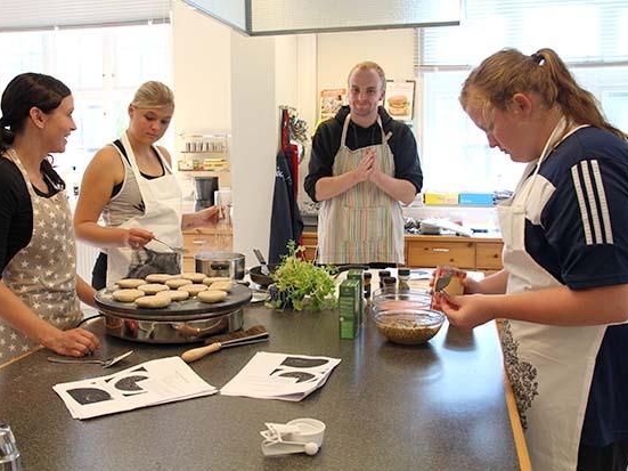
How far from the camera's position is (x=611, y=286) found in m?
1.16

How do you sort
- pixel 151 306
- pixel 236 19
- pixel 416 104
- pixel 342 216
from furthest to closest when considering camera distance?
pixel 416 104, pixel 342 216, pixel 236 19, pixel 151 306

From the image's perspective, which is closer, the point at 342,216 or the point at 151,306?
the point at 151,306

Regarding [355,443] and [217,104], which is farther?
[217,104]

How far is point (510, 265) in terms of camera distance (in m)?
1.43

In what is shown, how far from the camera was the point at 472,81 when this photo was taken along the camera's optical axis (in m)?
1.39

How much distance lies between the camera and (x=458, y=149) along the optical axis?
4.78m

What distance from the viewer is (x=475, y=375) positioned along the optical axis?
1.41m

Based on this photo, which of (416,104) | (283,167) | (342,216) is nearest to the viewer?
(342,216)

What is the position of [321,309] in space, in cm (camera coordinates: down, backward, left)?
(23, -198, -2)

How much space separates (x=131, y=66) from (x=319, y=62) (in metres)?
1.57

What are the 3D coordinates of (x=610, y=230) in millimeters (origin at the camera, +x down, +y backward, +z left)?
(-8, -1151, -534)

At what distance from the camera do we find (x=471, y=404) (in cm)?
125

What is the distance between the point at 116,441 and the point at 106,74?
460 cm

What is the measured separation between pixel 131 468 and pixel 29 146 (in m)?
1.06

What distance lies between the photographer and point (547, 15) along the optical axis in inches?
172

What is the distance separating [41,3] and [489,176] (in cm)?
371

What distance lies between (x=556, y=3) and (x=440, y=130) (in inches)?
45.1

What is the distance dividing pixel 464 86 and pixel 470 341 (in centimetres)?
66

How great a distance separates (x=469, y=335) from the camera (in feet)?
5.65

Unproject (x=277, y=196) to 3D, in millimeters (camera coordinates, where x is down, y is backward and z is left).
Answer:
(-237, -3889, 223)

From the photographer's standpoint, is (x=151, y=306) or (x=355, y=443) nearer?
(x=355, y=443)

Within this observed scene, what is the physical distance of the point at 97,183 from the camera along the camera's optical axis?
2161 millimetres
